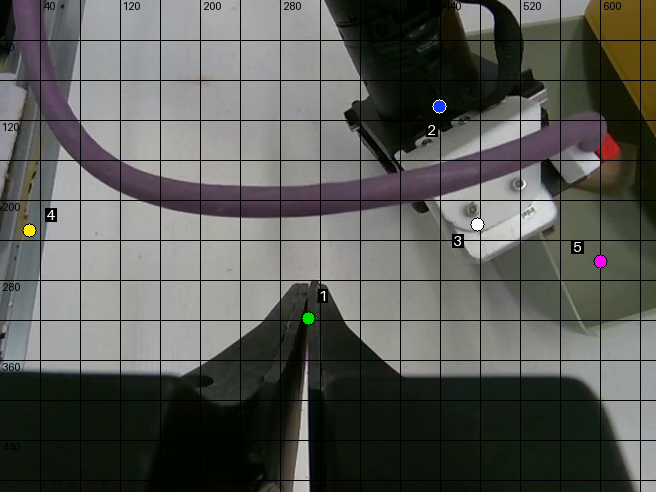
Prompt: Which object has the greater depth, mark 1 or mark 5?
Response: Mark 5.

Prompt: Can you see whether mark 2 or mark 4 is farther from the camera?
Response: Mark 4.

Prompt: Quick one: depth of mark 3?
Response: About 182 millimetres.

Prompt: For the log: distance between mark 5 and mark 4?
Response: About 425 millimetres.

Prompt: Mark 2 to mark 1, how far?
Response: About 155 millimetres.

